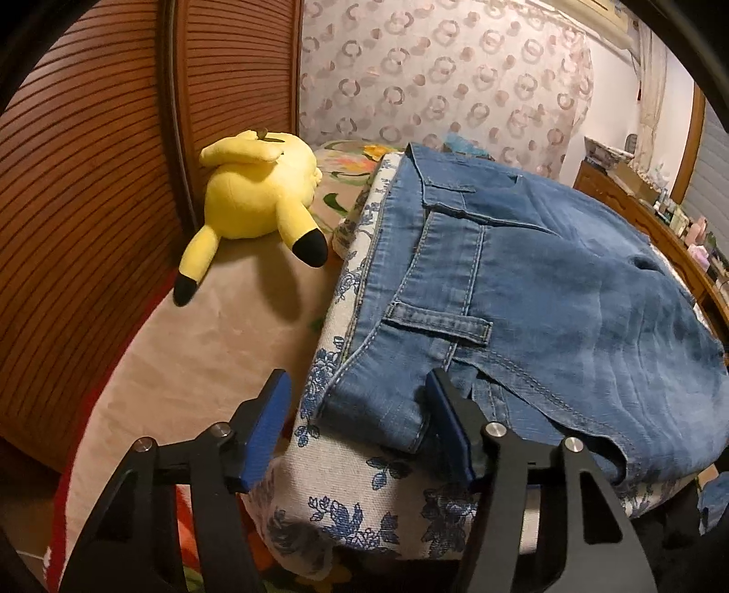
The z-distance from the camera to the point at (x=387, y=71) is 55.6 in.
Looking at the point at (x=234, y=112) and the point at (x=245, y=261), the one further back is the point at (x=234, y=112).
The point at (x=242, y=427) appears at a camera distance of 3.0 in.
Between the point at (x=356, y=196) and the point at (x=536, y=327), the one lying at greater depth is the point at (x=356, y=196).
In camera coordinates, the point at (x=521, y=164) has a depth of 65.6 in.
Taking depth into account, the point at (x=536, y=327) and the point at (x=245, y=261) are 19.2 in apart.
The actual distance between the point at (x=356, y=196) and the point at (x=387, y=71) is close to 58.3 in.
